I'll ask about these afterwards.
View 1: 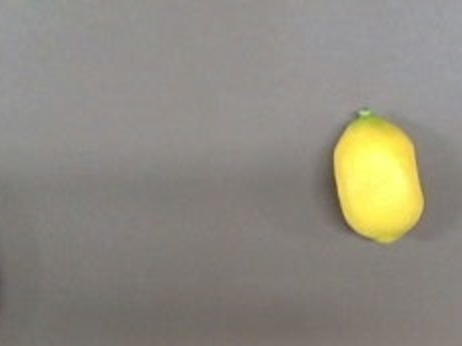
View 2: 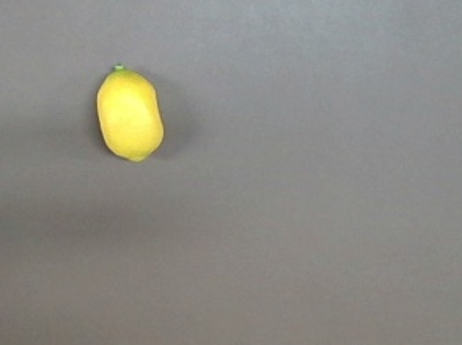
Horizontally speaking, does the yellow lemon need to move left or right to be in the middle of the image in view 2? right
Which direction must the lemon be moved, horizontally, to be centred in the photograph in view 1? left
